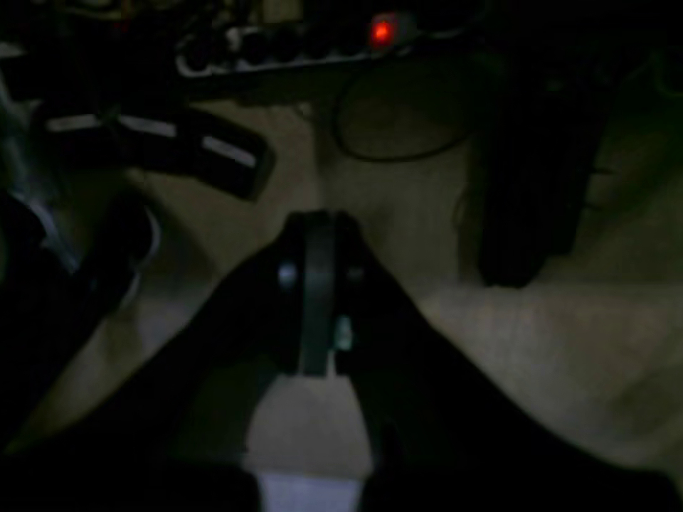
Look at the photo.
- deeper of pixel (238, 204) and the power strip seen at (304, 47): pixel (238, 204)
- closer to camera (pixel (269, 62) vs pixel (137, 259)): pixel (269, 62)
